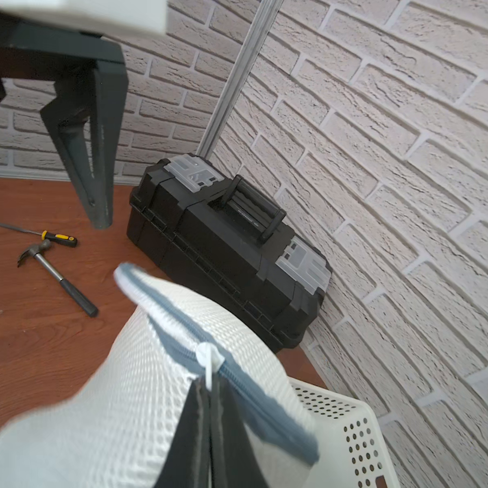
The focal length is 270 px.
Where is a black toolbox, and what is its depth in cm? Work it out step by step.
Location: (210, 229)
Opposite edges: (140, 181), (319, 307)
Apparent size = √((319 - 140)² + (307 - 181)²) = 219 px
Actual size ≈ 39.1 cm
Depth = focal length · actual size / apparent size = 270 · 39.1 / 219 = 48.2 cm
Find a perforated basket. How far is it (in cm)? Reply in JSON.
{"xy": [356, 463], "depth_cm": 46.4}
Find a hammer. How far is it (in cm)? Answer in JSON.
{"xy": [36, 249], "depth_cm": 48.1}
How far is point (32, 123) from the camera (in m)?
0.62
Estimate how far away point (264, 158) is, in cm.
76.0
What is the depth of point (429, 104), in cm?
47.1
